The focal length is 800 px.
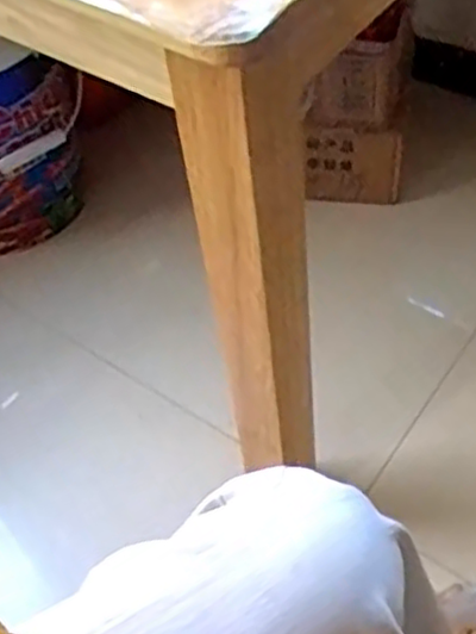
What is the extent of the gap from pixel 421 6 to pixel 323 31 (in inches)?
40.00

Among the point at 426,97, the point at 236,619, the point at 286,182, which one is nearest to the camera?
the point at 236,619

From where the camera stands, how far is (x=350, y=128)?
1197mm

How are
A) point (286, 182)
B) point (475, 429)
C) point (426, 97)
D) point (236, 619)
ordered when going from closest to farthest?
point (236, 619), point (286, 182), point (475, 429), point (426, 97)

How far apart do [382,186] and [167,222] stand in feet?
1.176

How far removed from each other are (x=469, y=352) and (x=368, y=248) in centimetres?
23.7

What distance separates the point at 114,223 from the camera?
129.0cm

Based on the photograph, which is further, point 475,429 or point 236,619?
point 475,429

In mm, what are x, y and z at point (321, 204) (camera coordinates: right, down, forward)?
(133, -179, 1258)

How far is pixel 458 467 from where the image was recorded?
0.950m

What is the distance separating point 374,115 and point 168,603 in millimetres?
946

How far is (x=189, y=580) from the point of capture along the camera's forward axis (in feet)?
1.280

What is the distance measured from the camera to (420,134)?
1230mm

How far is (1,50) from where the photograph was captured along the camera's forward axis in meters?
1.008

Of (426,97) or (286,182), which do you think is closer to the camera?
(286,182)

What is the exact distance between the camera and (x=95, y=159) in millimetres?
1237

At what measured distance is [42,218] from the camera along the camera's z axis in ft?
4.018

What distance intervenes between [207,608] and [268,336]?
0.971 feet

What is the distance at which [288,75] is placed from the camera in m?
0.502

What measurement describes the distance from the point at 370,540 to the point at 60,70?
883mm

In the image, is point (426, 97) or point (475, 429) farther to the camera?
point (426, 97)

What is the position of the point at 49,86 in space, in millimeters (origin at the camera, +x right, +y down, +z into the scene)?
(-260, -319, 1096)

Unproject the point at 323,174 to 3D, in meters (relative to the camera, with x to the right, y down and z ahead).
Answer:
(0.135, -0.226, 1.255)
